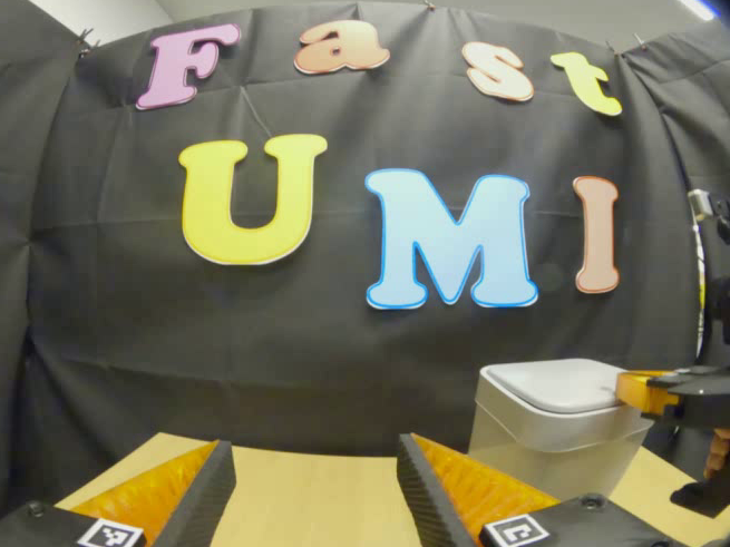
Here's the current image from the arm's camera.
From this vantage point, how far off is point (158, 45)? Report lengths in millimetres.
about 736 millimetres

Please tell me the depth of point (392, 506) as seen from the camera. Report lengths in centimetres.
about 50.9 centimetres

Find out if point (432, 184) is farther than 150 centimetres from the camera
no

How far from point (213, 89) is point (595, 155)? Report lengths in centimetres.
about 105.5 centimetres

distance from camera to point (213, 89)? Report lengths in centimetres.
about 74.4 centimetres

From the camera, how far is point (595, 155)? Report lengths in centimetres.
about 81.6 centimetres

